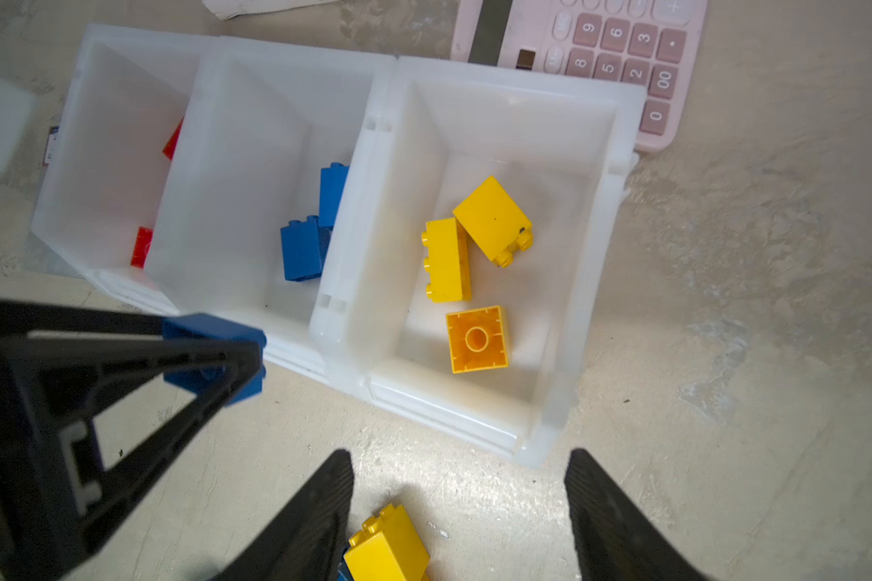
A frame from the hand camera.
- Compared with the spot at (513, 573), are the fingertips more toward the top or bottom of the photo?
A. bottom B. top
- B
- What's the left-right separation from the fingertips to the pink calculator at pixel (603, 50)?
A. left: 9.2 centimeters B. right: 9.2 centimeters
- B
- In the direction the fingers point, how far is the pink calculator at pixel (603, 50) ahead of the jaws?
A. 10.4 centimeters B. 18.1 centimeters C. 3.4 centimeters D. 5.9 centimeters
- B
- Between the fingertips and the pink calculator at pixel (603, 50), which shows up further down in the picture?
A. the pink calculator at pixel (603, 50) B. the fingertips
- B
